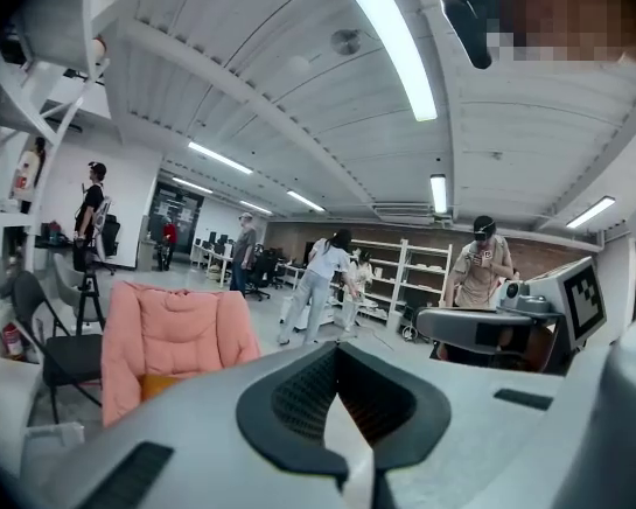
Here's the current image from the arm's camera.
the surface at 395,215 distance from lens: 398.4 cm
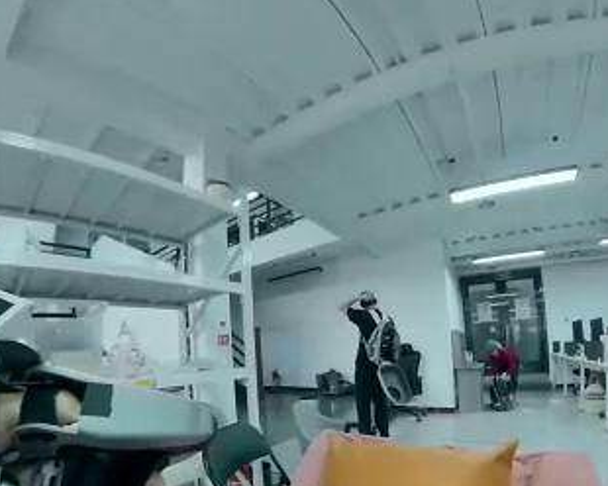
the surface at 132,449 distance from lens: 10.8 cm
